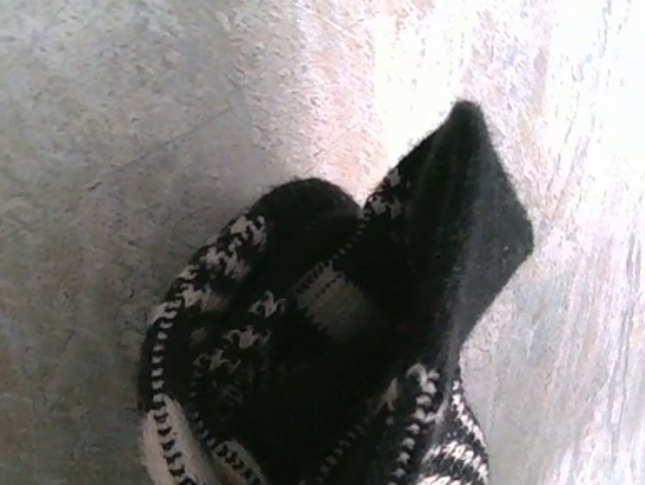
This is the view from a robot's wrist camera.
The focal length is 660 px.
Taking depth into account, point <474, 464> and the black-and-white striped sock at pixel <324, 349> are 28 mm apart.
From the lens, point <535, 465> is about 224 mm away.
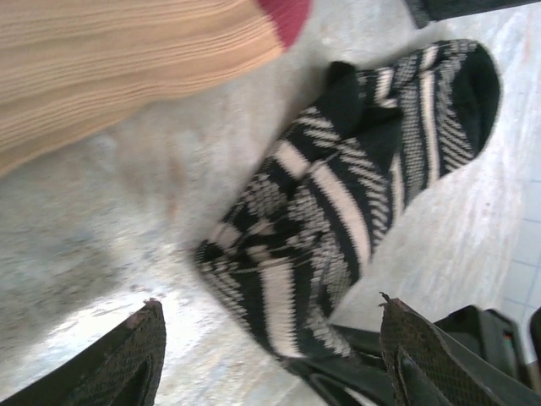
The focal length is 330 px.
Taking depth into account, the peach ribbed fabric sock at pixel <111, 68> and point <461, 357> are 102 mm apart.
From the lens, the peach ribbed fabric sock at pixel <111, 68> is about 83 mm away.
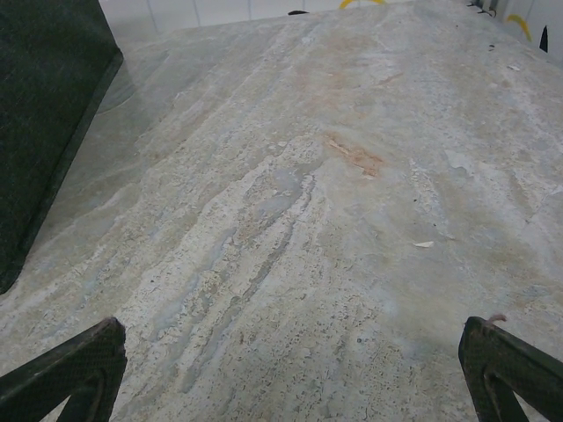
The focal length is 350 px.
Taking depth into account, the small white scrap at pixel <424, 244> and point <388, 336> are 52 mm apart.
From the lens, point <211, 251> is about 177 mm away.
